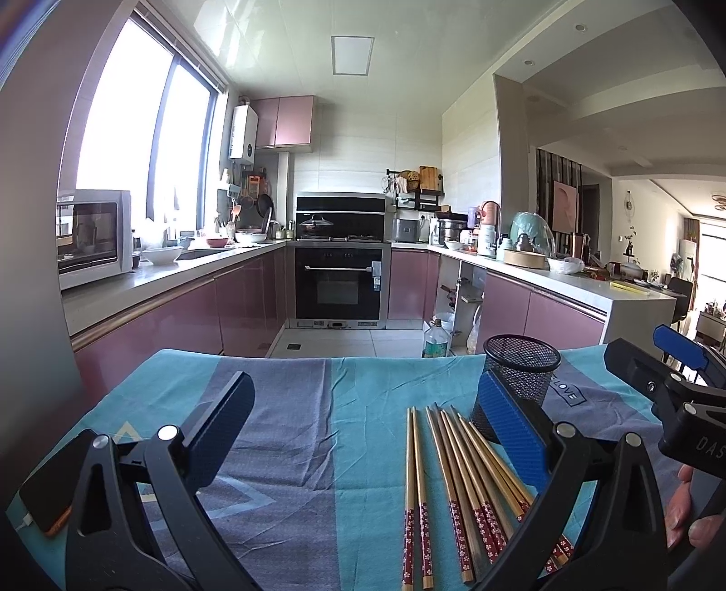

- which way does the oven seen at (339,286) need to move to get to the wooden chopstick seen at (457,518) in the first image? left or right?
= right
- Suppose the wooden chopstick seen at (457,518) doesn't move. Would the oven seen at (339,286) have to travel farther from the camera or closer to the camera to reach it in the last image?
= closer
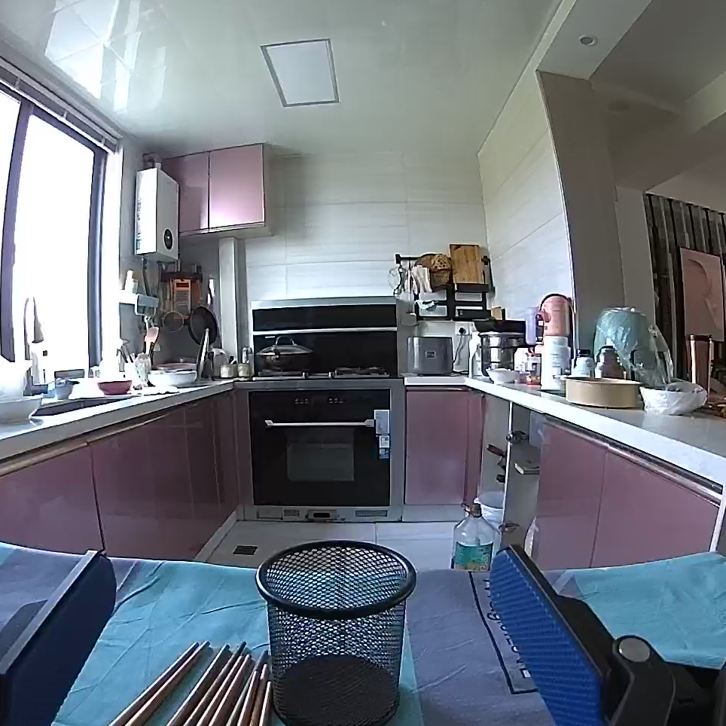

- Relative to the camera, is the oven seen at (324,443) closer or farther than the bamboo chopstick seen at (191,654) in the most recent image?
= farther
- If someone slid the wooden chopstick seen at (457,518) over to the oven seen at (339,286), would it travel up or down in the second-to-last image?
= up
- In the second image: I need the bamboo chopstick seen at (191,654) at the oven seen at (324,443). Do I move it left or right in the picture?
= right
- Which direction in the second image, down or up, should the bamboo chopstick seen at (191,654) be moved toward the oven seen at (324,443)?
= up
